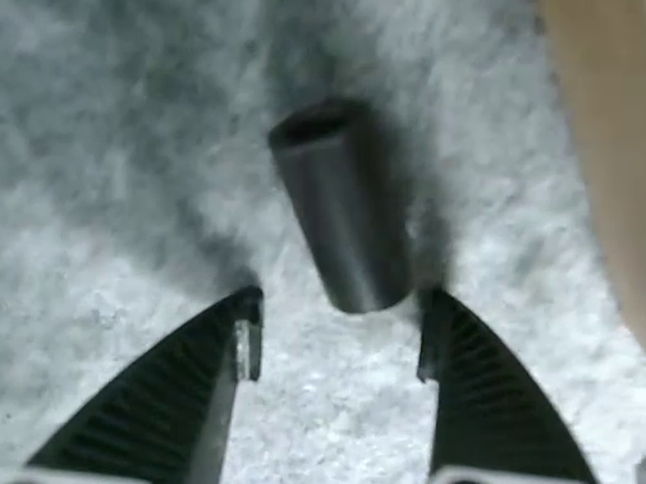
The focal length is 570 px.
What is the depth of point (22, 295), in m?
0.121
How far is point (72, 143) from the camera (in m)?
0.105
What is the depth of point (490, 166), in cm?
10.4
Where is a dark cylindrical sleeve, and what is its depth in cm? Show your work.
Pixel: (338, 204)
Edge pixels: (313, 107), (381, 310)
Span in the image = √((381 - 313)² + (310 - 107)²) = 214 px
Physical span ≈ 3.7 cm
Distance from the camera = focal length · physical span / span in the image = 570 · 3.7 / 214 = 9.9 cm
